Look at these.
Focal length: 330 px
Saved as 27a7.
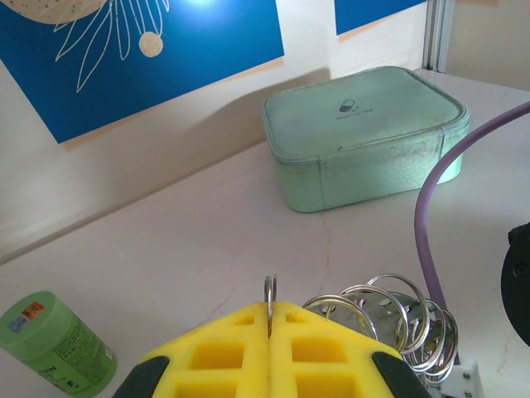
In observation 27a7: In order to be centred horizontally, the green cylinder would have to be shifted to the right.
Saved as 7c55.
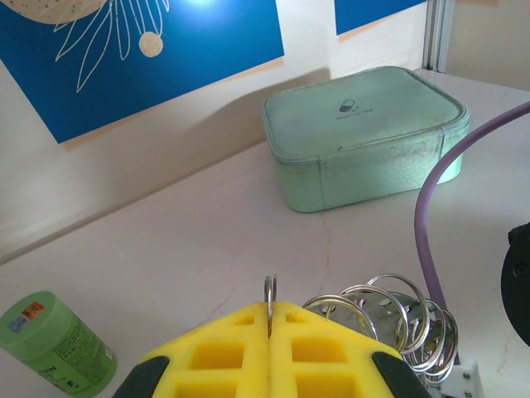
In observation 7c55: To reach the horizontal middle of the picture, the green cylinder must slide right.
